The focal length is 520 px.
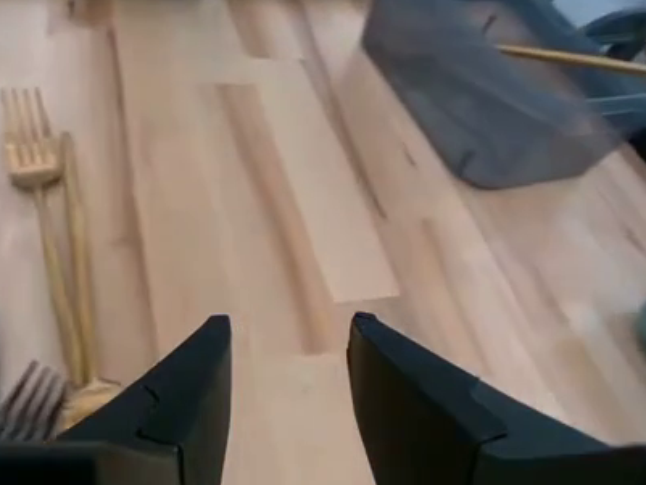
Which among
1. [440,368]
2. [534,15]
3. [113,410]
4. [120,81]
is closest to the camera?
[113,410]

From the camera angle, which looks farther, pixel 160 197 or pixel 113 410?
pixel 160 197

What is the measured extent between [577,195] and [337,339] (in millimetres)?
225

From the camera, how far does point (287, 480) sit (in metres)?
0.216

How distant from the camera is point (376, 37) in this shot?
0.407 meters

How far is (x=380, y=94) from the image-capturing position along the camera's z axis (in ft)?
1.303

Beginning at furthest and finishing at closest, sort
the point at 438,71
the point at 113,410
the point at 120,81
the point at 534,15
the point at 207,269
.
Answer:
the point at 534,15
the point at 438,71
the point at 120,81
the point at 207,269
the point at 113,410

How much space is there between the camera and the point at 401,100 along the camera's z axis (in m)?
0.397

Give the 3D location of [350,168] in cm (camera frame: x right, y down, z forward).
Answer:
(1.6, -4.7, 34.0)

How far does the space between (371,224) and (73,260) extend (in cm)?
16.9

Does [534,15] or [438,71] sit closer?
[438,71]

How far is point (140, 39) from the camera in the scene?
1.173 feet

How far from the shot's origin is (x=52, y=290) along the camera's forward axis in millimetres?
229

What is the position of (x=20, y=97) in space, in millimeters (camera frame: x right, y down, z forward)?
(-172, -83, 275)

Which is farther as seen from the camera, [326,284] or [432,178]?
[432,178]

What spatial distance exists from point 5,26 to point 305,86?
0.211m

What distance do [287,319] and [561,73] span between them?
0.934 ft

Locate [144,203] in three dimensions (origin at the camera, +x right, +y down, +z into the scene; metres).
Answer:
(-0.098, -0.021, 0.276)

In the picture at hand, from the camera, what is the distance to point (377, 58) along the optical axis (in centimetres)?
41.0

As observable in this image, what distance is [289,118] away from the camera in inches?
13.85

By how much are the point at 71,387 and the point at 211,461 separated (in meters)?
0.162

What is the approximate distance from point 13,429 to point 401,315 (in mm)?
191

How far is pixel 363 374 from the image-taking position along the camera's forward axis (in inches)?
3.80
